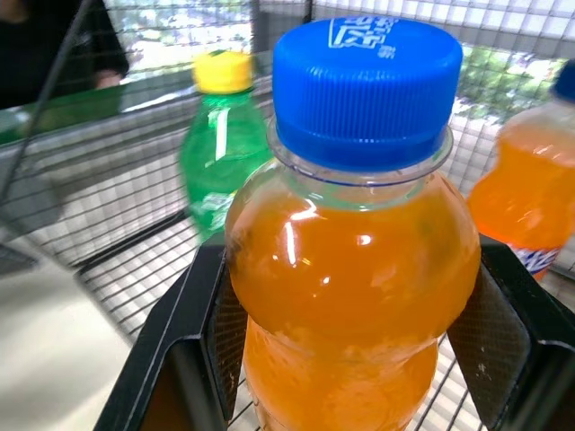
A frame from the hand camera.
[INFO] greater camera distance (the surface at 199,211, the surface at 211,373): surface at 199,211
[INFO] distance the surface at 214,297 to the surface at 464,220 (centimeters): 5.0
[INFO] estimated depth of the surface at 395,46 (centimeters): 5.6
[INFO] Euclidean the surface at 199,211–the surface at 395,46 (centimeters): 16.5
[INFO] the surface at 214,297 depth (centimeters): 6.6
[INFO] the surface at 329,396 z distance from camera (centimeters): 8.4
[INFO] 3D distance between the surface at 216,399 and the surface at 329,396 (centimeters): 3.1
